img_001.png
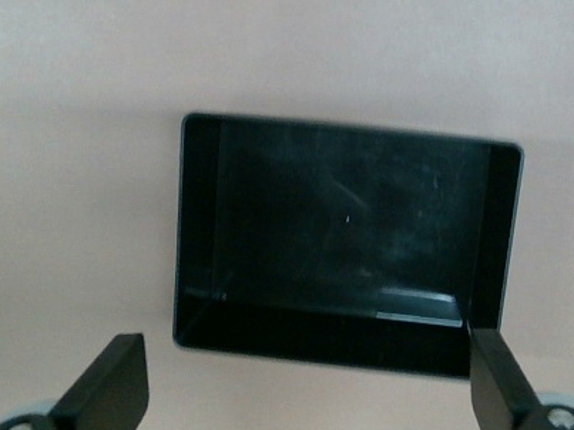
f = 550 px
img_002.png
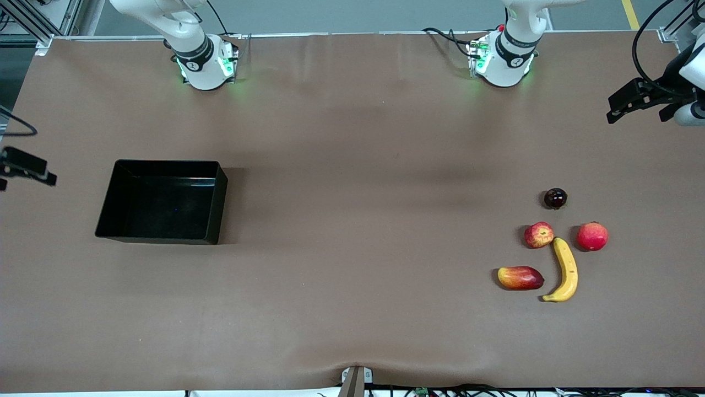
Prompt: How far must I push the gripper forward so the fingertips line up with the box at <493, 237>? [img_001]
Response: In the gripper's forward direction, the gap from the tips to the box at <493, 237> measures 40.3 cm.

